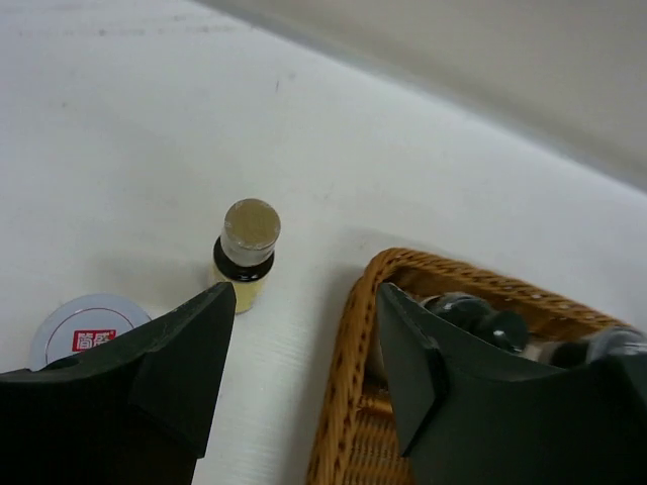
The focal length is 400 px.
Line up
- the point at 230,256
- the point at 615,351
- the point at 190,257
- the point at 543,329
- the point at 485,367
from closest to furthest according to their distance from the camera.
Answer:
the point at 485,367, the point at 230,256, the point at 615,351, the point at 190,257, the point at 543,329

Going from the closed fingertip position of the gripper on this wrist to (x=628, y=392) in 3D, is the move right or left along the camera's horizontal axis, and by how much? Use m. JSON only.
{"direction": "right", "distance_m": 0.033}

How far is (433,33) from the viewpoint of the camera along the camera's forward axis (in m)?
0.421

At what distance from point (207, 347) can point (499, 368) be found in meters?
0.079

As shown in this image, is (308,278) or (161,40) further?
(161,40)

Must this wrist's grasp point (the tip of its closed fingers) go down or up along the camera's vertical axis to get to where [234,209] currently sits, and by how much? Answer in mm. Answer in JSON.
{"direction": "up", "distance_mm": 36}

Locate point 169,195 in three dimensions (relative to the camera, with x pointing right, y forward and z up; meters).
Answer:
(-0.129, 0.346, 0.046)

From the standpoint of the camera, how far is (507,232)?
43.1 centimetres

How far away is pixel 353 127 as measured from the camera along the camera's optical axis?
0.422m

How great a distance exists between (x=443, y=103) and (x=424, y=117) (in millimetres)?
40

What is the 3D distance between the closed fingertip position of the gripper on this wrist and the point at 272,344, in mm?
192

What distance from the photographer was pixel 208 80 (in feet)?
1.294

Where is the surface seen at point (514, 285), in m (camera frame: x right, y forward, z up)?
(0.170, 0.337, -0.032)

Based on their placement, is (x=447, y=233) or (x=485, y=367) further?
(x=447, y=233)

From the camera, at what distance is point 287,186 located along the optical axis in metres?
0.379

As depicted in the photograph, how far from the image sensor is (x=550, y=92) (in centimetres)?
44.9

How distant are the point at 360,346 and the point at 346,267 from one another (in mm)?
98

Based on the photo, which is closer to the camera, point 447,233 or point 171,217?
point 171,217

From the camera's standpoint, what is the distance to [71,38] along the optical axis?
1.214 feet

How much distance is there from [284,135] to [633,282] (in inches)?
17.17

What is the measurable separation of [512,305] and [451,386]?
0.320 metres

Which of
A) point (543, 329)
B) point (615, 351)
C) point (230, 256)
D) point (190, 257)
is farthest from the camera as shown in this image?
point (543, 329)

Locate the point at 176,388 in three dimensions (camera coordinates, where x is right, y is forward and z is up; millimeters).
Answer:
(-32, 90, -32)

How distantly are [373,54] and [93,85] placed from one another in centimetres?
30.3

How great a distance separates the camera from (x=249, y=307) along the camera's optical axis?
0.309 meters

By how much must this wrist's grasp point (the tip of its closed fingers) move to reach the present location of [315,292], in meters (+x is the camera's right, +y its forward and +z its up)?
(0.005, 0.203, -0.023)

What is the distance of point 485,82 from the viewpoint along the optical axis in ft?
1.505
